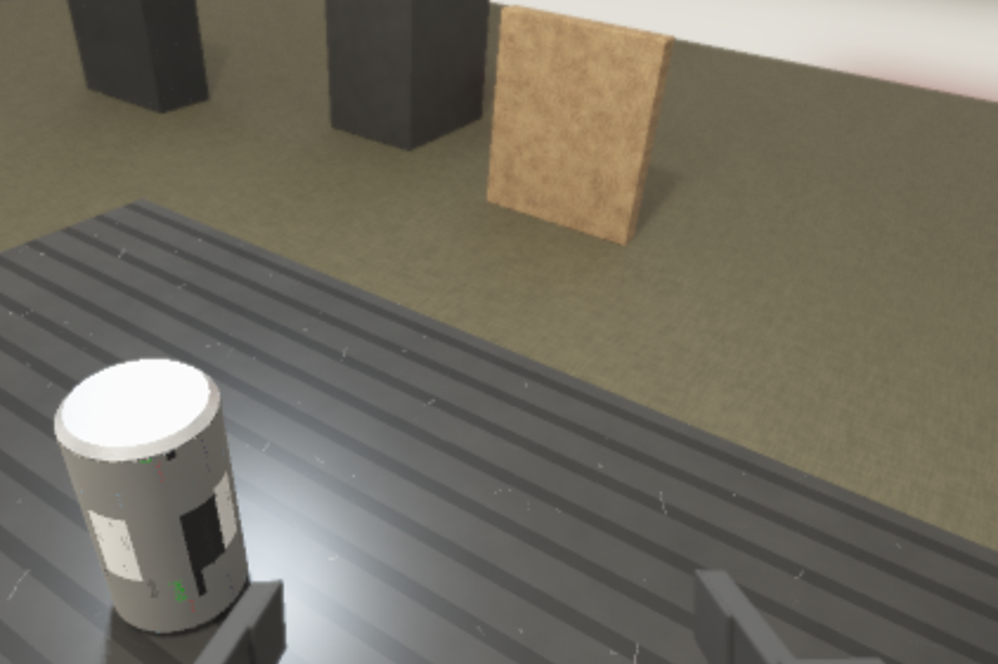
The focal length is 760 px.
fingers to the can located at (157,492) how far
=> About 8.5 inches.
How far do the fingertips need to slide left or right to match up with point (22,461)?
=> 10.9 inches to the left.
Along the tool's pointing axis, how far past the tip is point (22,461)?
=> About 12.0 inches.
